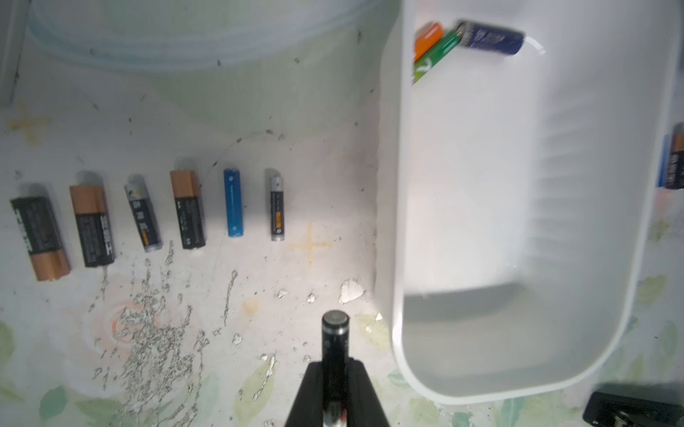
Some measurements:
Operator: How long is the adjacent Duracell @ (89, 202) at its longest point? Roughly is fine.
Robot: ~5 centimetres
Operator: Guess how far the green battery @ (450, 40) is from the lens. Roughly is fine.
Robot: ~16 centimetres
